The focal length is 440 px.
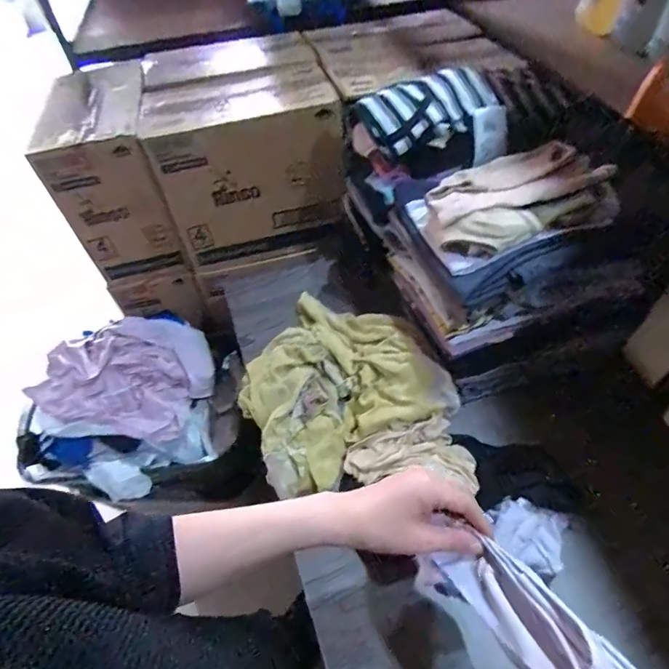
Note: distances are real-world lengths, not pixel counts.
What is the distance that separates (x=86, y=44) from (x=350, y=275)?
3.585ft

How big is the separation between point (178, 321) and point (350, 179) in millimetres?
577

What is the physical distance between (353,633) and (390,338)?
1.358ft

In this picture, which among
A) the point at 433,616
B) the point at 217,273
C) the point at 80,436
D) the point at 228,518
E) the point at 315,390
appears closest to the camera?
the point at 228,518

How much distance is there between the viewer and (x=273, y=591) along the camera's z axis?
0.569 m

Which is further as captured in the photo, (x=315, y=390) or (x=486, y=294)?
(x=315, y=390)

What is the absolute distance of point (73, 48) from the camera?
1220 millimetres

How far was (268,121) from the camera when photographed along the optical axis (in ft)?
2.917

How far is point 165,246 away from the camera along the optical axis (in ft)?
3.408

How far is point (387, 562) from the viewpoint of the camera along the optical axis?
0.587m

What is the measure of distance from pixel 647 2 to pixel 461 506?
1.078m

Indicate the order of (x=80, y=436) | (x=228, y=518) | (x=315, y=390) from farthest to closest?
(x=80, y=436) → (x=315, y=390) → (x=228, y=518)

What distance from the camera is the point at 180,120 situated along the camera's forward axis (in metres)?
0.902

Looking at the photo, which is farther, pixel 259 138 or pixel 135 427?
pixel 135 427

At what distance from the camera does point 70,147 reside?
0.822m

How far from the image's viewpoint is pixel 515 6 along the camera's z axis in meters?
1.348

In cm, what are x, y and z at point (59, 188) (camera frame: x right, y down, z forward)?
(-55.5, -29.4, 89.5)

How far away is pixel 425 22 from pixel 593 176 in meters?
0.693

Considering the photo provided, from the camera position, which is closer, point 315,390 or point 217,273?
point 315,390

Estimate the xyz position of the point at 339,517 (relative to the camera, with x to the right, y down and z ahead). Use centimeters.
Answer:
(0.4, 16.5, 39.9)

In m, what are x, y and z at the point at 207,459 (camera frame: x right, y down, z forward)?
(-0.296, 0.293, 1.035)

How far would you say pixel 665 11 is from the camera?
83.7cm

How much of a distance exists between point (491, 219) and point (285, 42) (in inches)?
33.11
